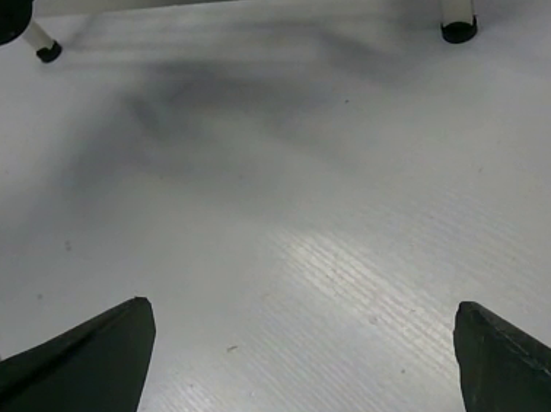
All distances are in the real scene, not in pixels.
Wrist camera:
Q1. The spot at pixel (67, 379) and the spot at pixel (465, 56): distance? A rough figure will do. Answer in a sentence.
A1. The straight-line distance between the spot at pixel (67, 379) and the spot at pixel (465, 56) is 34 centimeters.

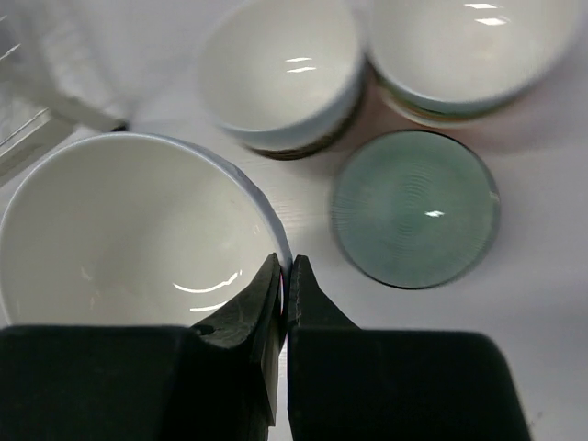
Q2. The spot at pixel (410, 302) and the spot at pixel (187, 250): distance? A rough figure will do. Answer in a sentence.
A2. The straight-line distance between the spot at pixel (410, 302) and the spot at pixel (187, 250) is 20 centimeters.

